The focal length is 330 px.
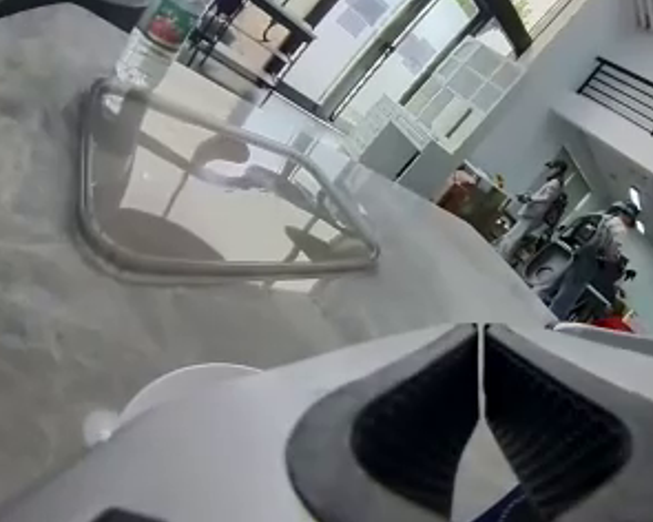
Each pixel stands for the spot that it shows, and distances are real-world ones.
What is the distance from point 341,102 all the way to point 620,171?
16.202 feet

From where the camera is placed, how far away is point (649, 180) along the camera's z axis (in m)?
3.43

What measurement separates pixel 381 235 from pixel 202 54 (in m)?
2.90

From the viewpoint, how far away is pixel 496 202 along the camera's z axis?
3.87 meters

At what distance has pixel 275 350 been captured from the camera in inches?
11.47

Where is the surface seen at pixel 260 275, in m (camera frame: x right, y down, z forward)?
(-0.062, 0.014, 0.342)

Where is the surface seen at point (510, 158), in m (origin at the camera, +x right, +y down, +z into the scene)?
(2.903, -1.591, 4.677)

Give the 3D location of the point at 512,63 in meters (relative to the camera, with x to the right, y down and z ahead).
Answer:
(1.690, -1.892, 2.479)

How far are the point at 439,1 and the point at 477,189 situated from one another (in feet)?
7.96

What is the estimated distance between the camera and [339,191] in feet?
1.93

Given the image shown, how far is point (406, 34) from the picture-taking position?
312.2 cm

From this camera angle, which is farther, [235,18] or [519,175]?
[519,175]

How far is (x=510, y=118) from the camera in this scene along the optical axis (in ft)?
13.35

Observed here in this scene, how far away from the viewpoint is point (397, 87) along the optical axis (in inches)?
142.76

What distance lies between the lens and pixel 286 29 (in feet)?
9.41

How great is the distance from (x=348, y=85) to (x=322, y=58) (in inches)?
16.90

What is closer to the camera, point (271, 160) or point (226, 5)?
point (271, 160)

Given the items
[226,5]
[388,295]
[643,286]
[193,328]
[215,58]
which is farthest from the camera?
[643,286]

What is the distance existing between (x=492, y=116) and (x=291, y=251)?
121.99 inches

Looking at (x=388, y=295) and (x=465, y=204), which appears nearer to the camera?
(x=388, y=295)

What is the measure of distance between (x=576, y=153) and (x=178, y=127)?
6945mm

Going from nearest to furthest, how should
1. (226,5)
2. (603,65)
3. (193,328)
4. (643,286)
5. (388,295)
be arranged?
(193,328) < (388,295) < (226,5) < (603,65) < (643,286)

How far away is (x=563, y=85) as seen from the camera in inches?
149.21
